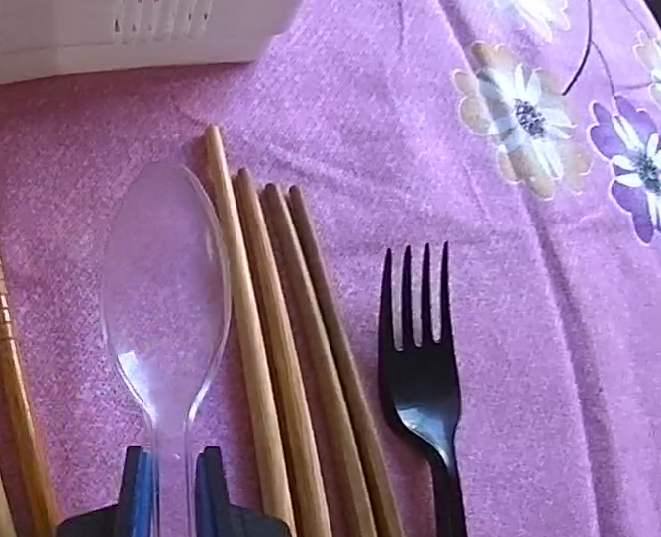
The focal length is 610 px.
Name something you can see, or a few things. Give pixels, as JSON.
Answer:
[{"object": "clear plastic spoon", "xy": [166, 286]}]

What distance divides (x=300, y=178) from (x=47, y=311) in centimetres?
7.9

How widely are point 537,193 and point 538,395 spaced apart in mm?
69

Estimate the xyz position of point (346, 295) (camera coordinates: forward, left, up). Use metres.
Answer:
(0.168, -0.005, -0.007)

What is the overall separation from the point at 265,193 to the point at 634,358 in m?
0.15

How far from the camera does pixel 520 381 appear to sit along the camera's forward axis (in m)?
0.18

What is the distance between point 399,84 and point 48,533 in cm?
16.9

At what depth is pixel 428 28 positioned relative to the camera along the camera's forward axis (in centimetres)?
21.4

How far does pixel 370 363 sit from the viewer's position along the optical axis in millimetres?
165

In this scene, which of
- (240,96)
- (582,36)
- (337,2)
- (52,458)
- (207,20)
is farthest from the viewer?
(582,36)

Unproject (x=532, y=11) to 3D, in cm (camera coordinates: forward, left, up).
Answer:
(24.4, -9.5, 11.2)

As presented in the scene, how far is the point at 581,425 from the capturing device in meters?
0.19

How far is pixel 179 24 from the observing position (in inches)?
5.78

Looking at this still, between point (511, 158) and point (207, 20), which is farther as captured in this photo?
point (511, 158)

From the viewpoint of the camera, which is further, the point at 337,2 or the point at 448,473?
the point at 337,2

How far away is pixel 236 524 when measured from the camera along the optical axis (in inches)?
3.57

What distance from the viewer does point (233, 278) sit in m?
0.15

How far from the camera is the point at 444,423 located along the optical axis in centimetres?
16.4
